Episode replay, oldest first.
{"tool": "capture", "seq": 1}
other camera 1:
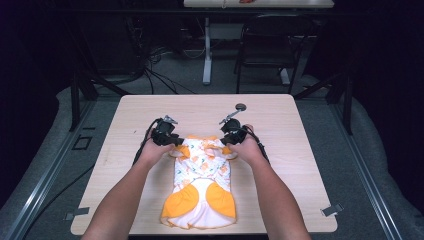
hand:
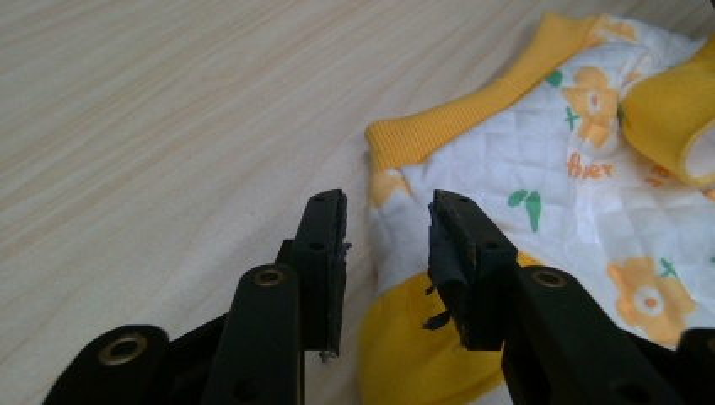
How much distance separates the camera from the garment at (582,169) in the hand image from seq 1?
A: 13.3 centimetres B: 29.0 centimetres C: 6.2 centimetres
A: 13.3 centimetres
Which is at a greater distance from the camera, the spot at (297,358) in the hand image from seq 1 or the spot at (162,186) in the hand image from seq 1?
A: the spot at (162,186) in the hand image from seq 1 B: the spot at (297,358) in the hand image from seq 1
A: the spot at (162,186) in the hand image from seq 1
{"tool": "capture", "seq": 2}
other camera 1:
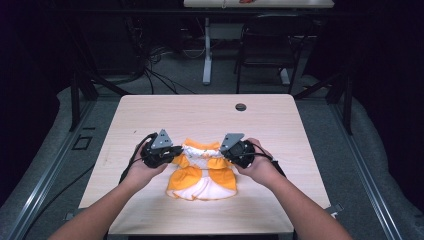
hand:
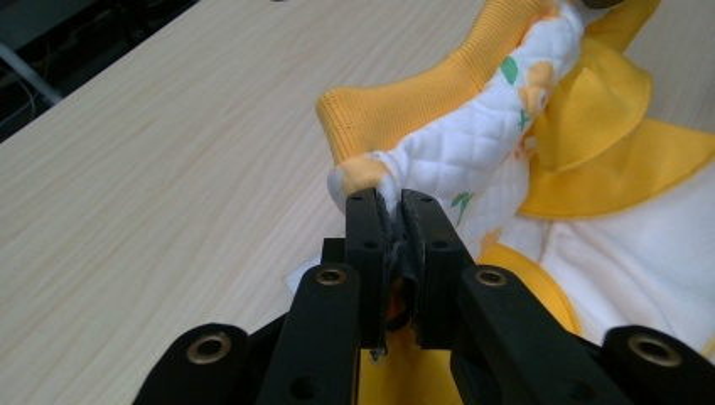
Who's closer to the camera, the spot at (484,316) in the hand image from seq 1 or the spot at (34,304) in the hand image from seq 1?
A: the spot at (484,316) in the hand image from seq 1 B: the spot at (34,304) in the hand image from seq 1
A: the spot at (484,316) in the hand image from seq 1
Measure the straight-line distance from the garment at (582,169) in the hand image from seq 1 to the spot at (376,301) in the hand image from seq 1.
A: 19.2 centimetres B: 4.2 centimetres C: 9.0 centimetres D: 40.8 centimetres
C: 9.0 centimetres
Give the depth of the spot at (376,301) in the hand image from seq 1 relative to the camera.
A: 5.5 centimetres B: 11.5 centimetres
B: 11.5 centimetres
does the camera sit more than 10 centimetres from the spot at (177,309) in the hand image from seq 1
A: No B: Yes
B: Yes
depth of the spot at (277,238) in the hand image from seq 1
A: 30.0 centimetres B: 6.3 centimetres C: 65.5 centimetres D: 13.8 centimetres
D: 13.8 centimetres
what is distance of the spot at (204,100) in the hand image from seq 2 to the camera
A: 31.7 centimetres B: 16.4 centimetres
A: 31.7 centimetres
